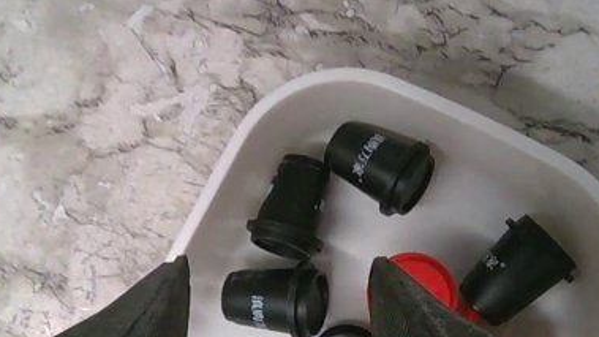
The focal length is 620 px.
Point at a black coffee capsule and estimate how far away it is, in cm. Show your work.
Location: (391, 166)
Endpoints: (341, 127), (422, 193)
Apparent span = √((422 - 341)² + (193 - 127)²) = 104 px
True span ≈ 4.7 cm
Distance from the camera = focal length × true span / apparent span = 620 × 4.7 / 104 = 28.0 cm
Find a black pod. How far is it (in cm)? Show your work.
Location: (286, 301)
Endpoints: (222, 303), (327, 303)
Apparent span = 327 - 222 = 105 px
True span ≈ 4.8 cm
Distance from the camera = focal length × true span / apparent span = 620 × 4.8 / 105 = 28.3 cm
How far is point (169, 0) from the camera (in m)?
0.34
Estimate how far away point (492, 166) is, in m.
0.27
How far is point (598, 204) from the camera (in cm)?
22.4
